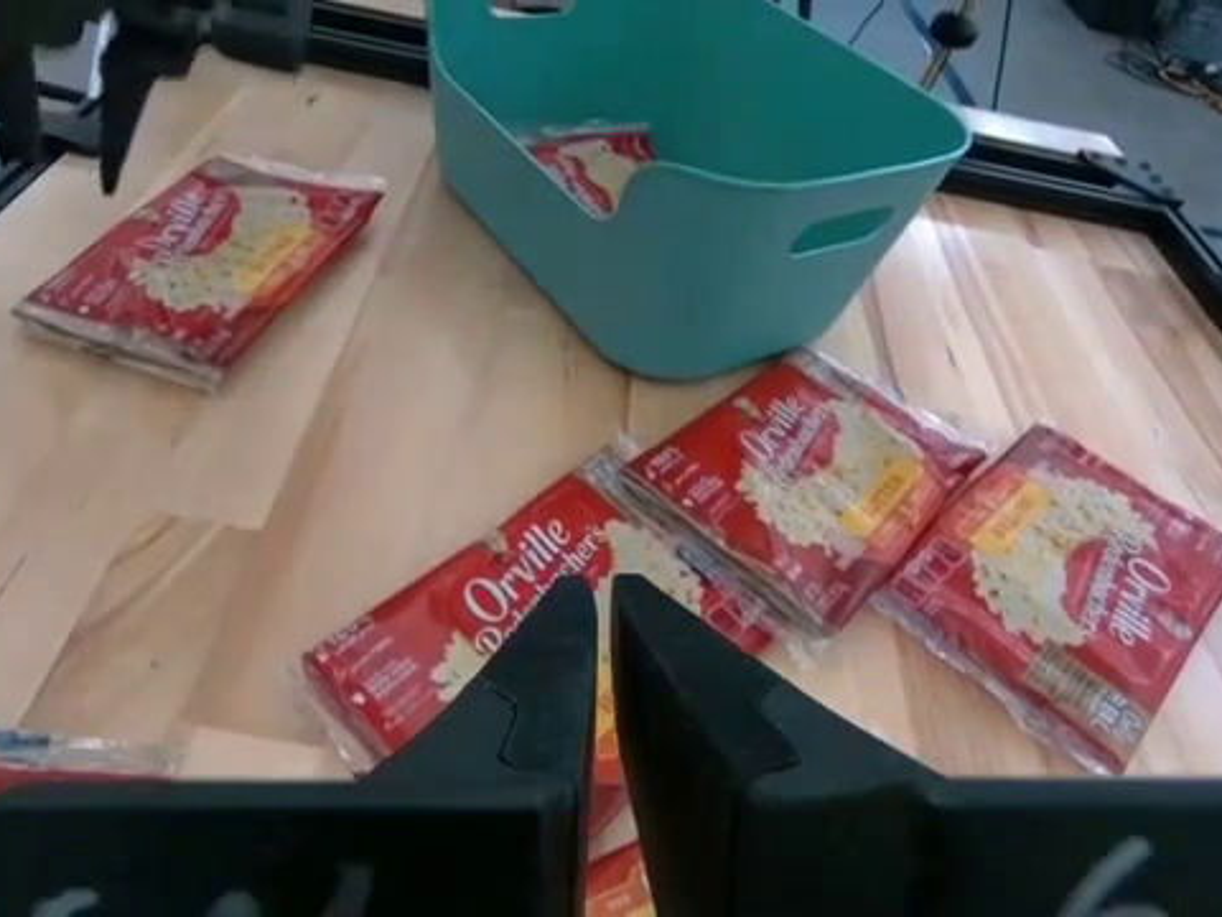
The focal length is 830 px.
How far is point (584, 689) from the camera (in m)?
0.072
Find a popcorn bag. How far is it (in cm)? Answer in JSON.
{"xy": [1065, 576], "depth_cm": 33.8}
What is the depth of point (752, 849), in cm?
5.7
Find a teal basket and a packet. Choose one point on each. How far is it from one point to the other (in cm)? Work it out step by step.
Teal basket: at (703, 278), depth: about 35.6 cm
Packet: at (810, 472), depth: about 35.8 cm
Gap in the image plane: about 9.6 cm
Depth gap = 35.8 - 35.6 = 0.2 cm
Total distance = sqrt(gap in the image plane^2 + depth gap^2) = sqrt(9.6^2 + 0.2^2) = 9.6 cm
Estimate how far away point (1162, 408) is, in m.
0.457
